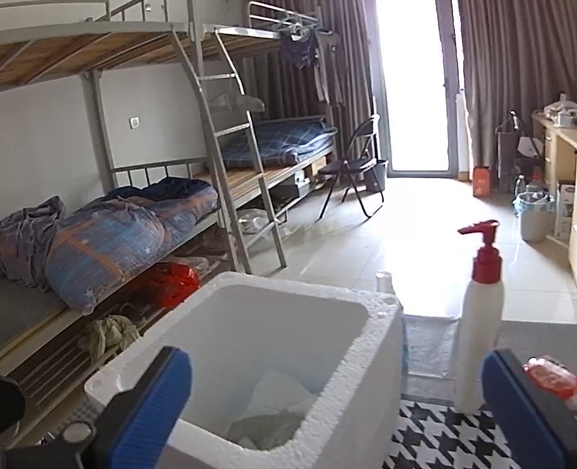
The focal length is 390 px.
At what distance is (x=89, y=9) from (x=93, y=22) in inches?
52.79

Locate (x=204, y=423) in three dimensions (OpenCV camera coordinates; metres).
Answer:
(-0.081, 0.172, 0.319)

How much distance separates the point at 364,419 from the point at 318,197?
10.905ft

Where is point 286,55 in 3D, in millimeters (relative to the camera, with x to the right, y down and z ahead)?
(-44, -1383, 2770)

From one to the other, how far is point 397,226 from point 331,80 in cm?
165.7

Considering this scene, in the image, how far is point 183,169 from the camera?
2793mm

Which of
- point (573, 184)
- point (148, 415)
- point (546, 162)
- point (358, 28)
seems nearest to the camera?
point (148, 415)

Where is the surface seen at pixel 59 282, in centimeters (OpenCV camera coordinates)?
(-85.1, 16.9, 123.4)

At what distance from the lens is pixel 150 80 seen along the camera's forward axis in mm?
2779

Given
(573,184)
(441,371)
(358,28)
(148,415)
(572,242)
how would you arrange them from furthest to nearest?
(358,28) > (573,184) > (572,242) > (441,371) > (148,415)

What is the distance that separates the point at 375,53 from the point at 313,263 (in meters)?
2.35

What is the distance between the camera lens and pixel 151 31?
158.4cm

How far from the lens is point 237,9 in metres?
3.66

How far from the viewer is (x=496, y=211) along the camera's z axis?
2694mm

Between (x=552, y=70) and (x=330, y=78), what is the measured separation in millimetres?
2112

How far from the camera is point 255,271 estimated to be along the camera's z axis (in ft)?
7.79

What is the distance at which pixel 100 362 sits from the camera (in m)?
1.54

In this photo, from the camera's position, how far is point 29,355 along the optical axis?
1.11 meters

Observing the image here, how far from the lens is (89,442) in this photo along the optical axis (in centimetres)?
6.8

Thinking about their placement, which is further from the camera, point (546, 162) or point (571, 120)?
point (546, 162)

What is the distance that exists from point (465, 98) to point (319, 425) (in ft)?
11.99

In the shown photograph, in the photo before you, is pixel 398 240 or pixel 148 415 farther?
pixel 398 240

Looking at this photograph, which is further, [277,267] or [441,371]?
[277,267]
